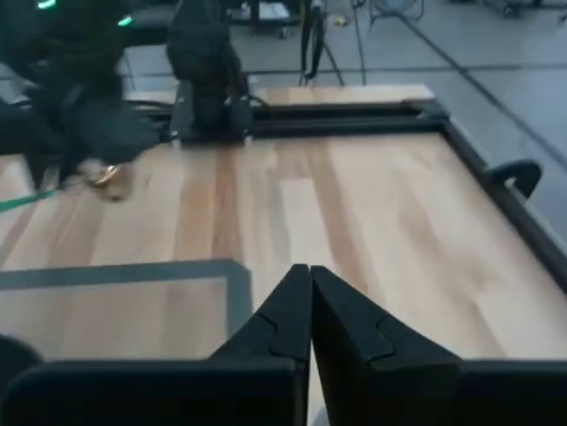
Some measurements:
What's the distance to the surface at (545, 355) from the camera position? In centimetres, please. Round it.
34 centimetres.
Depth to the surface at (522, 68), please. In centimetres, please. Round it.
323 centimetres.
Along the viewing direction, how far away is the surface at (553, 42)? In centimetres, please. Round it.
370 centimetres.
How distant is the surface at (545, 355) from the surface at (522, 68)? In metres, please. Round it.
3.64 metres.
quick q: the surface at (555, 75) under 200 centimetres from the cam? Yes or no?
No.
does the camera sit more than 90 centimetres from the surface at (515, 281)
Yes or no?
No.
